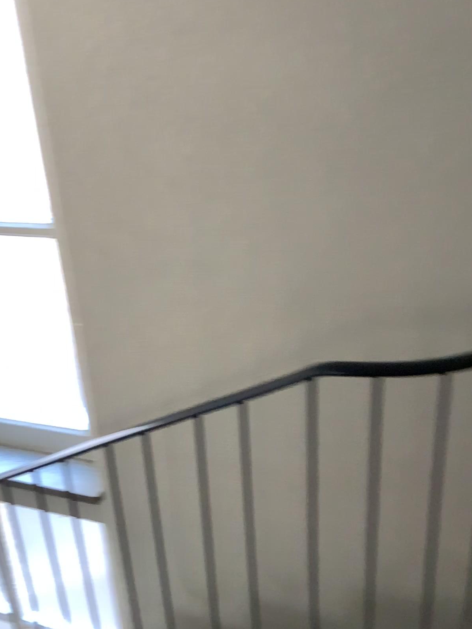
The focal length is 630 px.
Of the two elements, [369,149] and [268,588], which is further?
[268,588]

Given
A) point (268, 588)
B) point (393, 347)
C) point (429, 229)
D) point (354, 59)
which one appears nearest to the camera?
point (354, 59)

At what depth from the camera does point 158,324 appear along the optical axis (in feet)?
6.41

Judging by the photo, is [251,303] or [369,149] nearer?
[369,149]

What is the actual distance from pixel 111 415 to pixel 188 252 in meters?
0.71

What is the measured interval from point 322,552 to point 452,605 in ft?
1.37

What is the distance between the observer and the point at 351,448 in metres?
1.90

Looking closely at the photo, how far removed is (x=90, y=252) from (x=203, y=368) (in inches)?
19.9

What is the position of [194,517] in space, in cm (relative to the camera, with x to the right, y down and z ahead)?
(-15, 72, 224)

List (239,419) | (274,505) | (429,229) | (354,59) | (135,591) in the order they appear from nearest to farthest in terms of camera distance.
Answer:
(354,59) → (429,229) → (239,419) → (274,505) → (135,591)

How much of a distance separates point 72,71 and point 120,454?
1.29 meters

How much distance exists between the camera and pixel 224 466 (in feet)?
6.88

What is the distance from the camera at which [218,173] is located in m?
1.69

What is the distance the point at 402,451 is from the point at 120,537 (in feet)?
3.80

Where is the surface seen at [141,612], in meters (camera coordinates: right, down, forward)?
(-0.38, 1.18, 2.52)

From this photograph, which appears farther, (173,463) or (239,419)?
(173,463)

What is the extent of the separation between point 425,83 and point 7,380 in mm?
2143

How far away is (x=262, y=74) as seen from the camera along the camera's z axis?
1.55 meters

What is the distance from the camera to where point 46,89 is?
5.80 ft

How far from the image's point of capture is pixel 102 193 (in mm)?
1845

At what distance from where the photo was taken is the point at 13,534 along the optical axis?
3037mm

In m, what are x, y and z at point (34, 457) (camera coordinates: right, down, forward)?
(-0.86, 0.61, 2.66)

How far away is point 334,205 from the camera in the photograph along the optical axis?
162 centimetres
